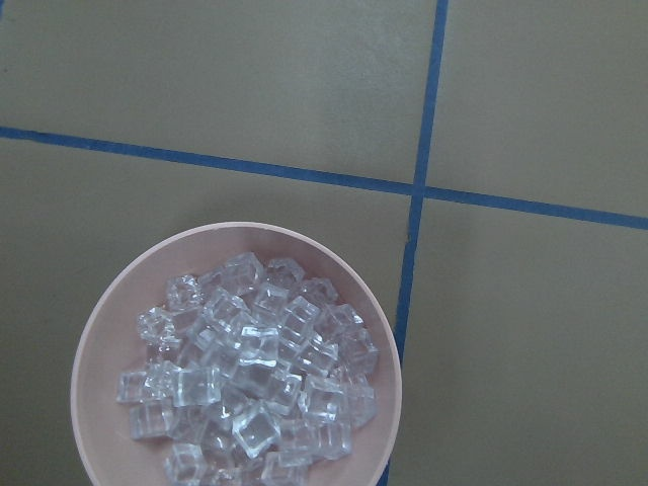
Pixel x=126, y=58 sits 42 cm from the camera.
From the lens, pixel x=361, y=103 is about 41 cm away.
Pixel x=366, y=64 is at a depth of 42 cm.
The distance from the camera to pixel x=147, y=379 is 33 cm.
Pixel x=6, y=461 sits 37 cm from the camera.
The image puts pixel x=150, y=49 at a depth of 42 cm.
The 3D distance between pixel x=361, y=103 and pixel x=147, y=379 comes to 28 cm.
